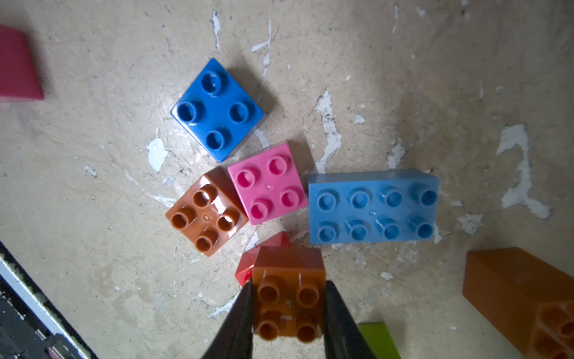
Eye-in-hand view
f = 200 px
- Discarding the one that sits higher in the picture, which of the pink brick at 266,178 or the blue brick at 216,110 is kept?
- The pink brick
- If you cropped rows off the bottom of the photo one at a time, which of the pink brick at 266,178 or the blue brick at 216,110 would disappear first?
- The pink brick
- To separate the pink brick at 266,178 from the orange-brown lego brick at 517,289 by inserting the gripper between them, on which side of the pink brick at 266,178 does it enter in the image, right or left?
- Right
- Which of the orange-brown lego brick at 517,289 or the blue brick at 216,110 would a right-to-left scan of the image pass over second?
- The blue brick
